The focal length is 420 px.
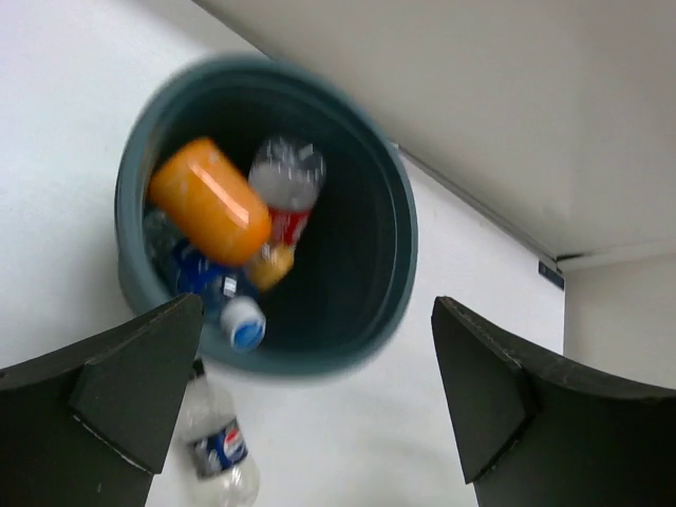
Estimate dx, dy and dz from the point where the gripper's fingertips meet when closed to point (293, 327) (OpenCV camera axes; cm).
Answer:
(-3.0, 5.1, 24.9)

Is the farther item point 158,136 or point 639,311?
point 639,311

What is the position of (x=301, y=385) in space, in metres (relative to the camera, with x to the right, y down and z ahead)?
(-0.037, 0.164, 0.533)

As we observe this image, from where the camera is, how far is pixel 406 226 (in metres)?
0.352

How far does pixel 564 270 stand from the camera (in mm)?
1002

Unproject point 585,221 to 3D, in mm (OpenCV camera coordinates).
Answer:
(512, -73, 823)

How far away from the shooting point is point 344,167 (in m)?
0.373

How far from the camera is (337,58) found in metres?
0.589

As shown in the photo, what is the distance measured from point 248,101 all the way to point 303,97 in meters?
0.043

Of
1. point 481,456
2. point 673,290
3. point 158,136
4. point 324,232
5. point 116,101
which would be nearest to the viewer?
point 481,456

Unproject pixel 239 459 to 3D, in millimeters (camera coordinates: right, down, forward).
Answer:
(-91, 204, 415)

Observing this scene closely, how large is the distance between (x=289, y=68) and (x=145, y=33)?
0.309 meters

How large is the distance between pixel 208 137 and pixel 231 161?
4.4 cm

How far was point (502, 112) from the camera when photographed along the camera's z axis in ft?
2.013

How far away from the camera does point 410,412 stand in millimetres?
626

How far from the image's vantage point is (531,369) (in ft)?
0.266

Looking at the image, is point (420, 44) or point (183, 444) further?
point (420, 44)

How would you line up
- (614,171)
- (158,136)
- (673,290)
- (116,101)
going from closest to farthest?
(158,136), (116,101), (614,171), (673,290)

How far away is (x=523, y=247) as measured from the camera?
2.944 feet

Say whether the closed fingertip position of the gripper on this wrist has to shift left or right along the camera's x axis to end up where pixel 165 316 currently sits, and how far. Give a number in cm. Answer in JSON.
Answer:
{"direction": "left", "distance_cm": 4.2}

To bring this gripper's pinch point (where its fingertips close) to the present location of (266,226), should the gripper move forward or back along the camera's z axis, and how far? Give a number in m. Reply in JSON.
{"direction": "forward", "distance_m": 0.173}

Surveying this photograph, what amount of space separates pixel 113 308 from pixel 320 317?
0.220m

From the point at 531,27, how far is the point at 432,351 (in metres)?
0.472

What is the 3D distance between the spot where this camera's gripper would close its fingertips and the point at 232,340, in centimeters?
16.7

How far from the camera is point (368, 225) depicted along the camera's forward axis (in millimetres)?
380

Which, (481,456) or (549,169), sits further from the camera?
(549,169)
